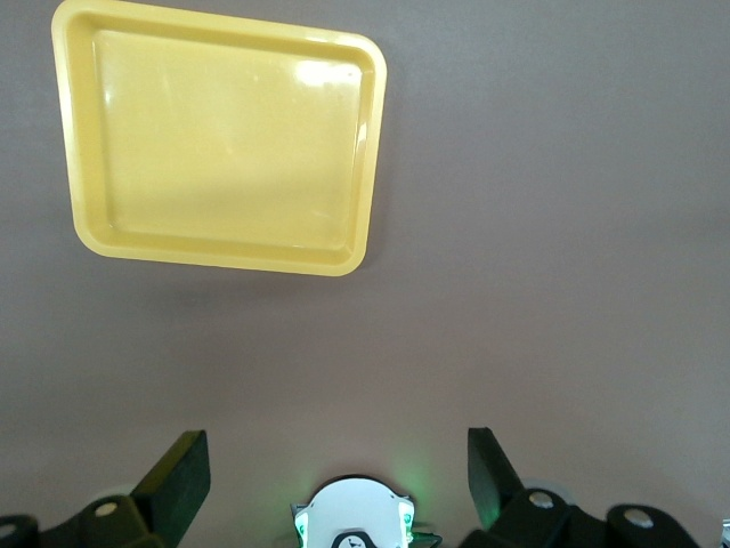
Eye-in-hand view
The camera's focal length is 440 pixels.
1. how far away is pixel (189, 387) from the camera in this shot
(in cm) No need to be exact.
Pixel (189, 387) sits about 61 cm away.
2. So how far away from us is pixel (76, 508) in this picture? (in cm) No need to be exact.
That's 67 cm.
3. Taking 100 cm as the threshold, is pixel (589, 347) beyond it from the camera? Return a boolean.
False
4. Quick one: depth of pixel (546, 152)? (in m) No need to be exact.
Approximately 0.52 m.
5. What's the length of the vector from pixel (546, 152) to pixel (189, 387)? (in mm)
555 mm
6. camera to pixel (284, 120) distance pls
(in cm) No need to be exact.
Pixel (284, 120) sits about 50 cm away.
